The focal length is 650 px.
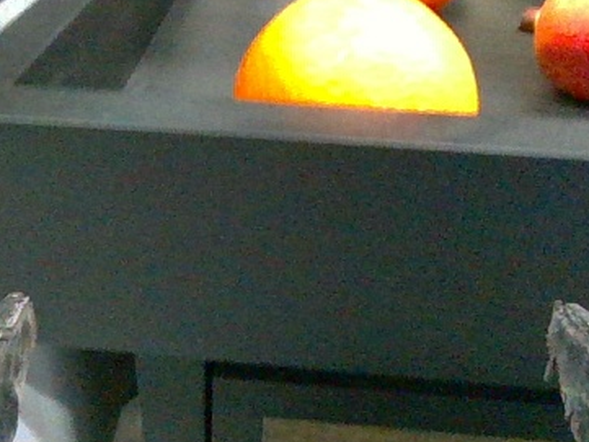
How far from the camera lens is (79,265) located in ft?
0.690

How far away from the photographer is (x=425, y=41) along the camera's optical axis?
0.796ft

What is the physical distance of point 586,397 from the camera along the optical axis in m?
0.096

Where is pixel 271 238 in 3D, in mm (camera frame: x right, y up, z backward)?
(-7, -5, -204)

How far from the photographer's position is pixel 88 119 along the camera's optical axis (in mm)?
186

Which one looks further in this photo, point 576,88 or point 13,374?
point 576,88

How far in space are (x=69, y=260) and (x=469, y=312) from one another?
0.131 metres

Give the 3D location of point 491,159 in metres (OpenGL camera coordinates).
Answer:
(0.056, 0.018, -0.191)

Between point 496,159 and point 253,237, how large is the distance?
0.247 feet

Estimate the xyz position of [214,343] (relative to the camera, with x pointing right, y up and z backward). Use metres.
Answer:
(-0.028, -0.042, -0.227)

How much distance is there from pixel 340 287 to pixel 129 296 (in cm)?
7.0

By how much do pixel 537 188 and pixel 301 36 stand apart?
0.100 meters

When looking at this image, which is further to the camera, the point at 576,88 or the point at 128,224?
the point at 576,88

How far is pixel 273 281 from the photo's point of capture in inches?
8.35

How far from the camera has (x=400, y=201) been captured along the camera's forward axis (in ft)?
0.650

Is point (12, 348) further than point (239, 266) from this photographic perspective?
No

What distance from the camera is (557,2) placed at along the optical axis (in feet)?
1.172

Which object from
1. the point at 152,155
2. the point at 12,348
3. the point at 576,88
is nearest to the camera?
the point at 12,348

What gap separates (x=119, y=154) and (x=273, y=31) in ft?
0.303

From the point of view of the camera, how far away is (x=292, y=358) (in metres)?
0.229

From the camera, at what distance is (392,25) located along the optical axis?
0.785ft

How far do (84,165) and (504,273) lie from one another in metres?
0.134

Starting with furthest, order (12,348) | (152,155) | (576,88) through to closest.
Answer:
(576,88), (152,155), (12,348)
